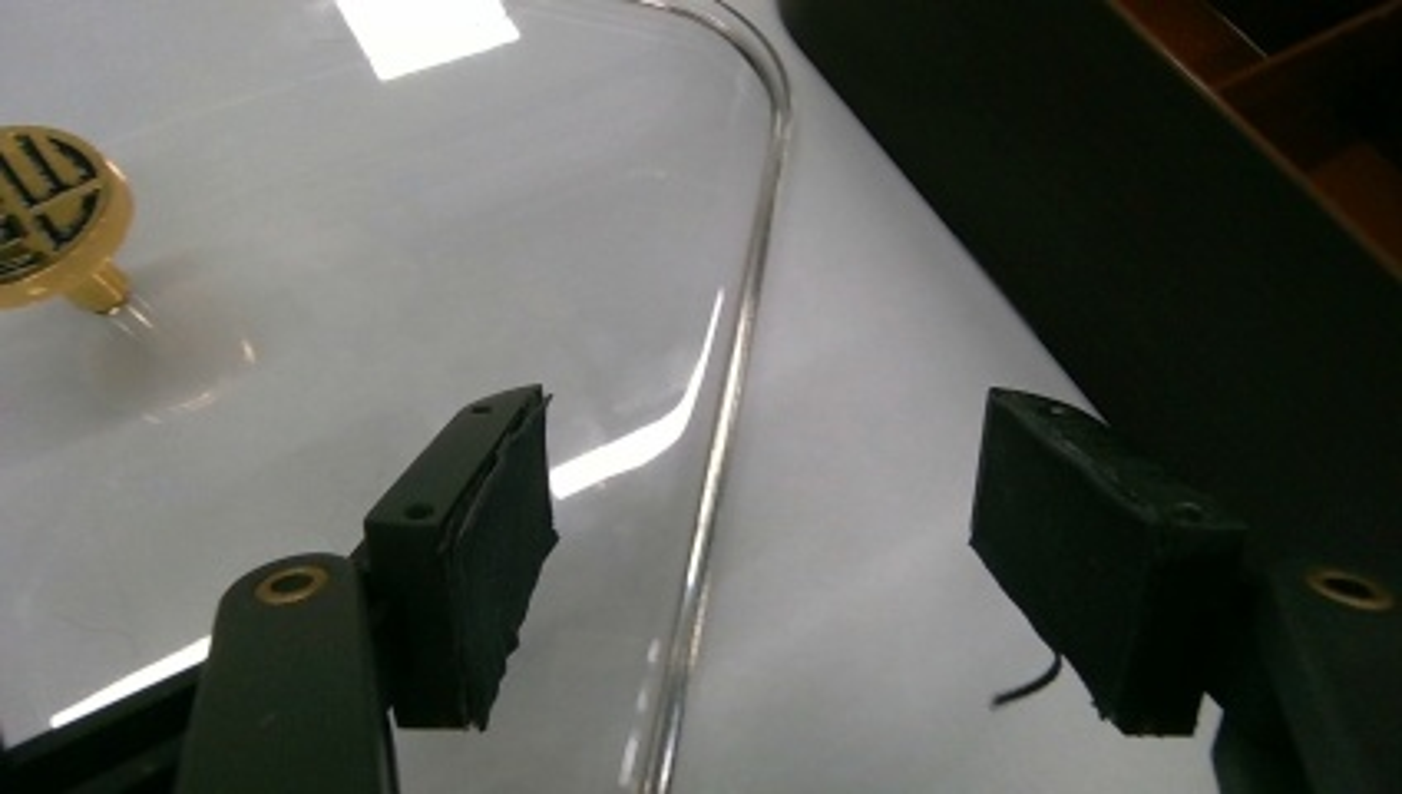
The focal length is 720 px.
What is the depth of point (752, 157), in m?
0.180
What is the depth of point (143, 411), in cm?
13.8
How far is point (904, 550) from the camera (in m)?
0.142
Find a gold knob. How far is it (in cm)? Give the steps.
Position in the image: (51, 206)
Edge pixels: (66, 133), (66, 296)
Size in pixels = 296 − 133 = 163 px
True size ≈ 2.8 cm
Depth = focal length × true size / size in pixels = 720 × 2.8 / 163 = 12.4 cm
